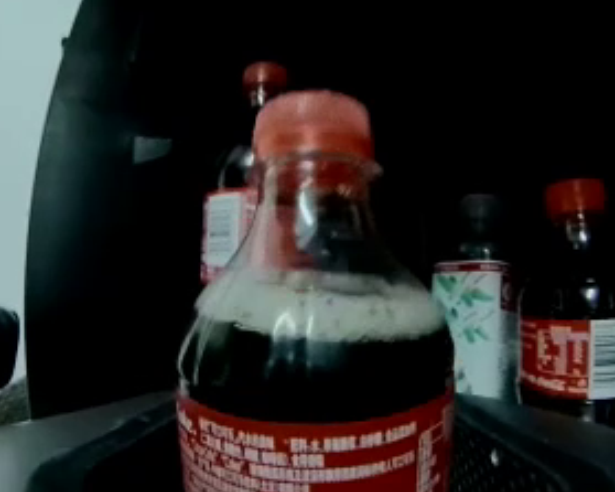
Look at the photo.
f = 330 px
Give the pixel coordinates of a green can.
not in view

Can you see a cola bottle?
yes

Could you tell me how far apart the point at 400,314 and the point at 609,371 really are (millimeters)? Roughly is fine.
113 millimeters

